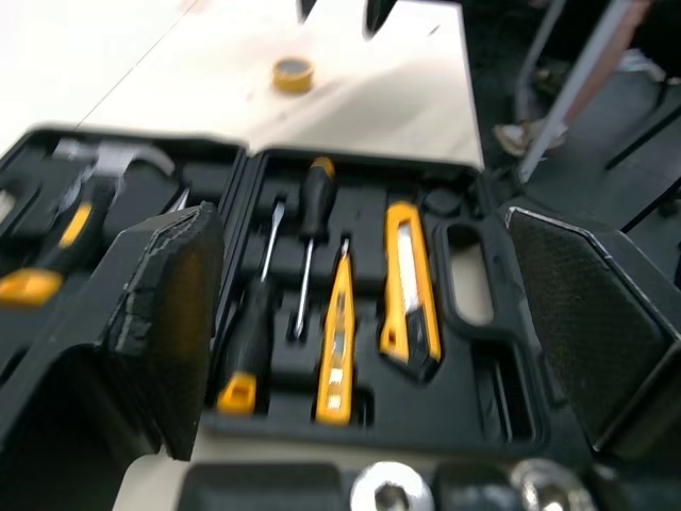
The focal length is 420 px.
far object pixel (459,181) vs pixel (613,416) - pixel (459,181)
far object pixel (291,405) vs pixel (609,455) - pixel (291,405)
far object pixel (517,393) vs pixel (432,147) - pixel (432,147)
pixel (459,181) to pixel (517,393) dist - 6 inches
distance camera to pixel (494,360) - 10 inches
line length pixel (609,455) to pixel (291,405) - 7 inches
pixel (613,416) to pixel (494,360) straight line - 7 inches
